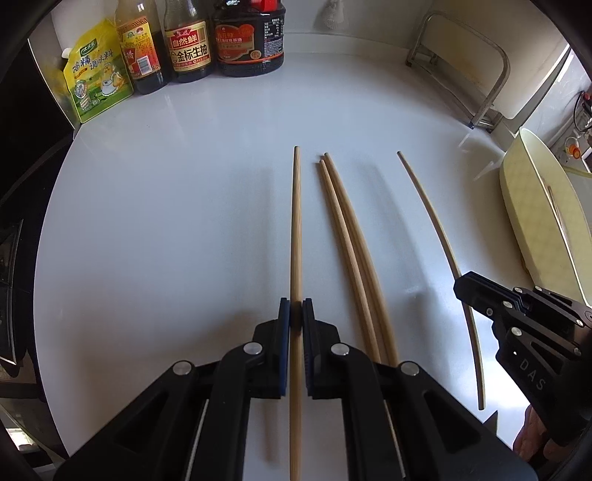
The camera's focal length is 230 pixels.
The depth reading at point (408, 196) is 18.7 centimetres.
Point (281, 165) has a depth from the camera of 18.8 centimetres.
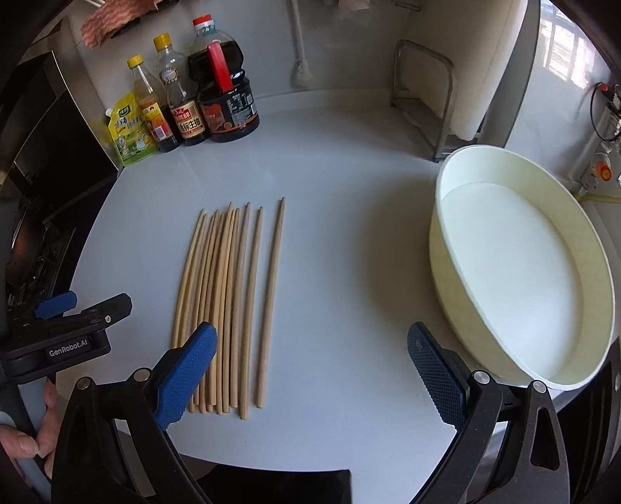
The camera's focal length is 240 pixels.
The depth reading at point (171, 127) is 37.4 centimetres.
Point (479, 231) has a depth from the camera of 21.9 centimetres.
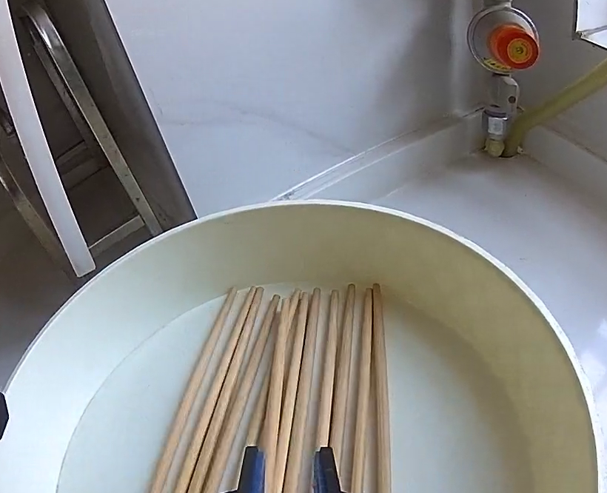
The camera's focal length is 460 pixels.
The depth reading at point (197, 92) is 26.4 centimetres.
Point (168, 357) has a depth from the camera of 26.8 centimetres.
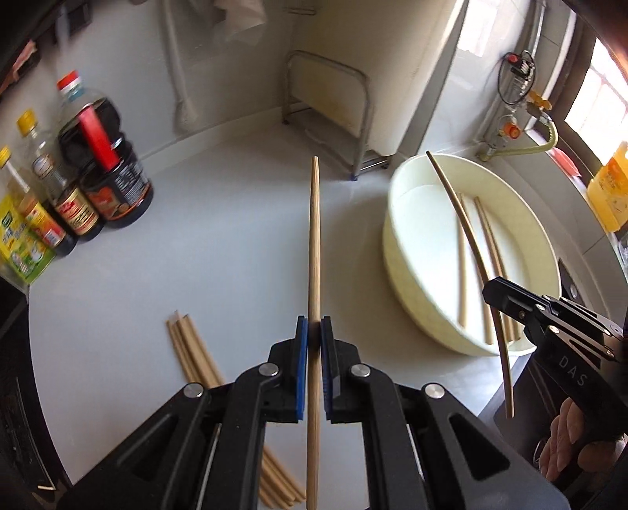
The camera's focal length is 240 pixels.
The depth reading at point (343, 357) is 8.5 centimetres.
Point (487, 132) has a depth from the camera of 41.2 centimetres.
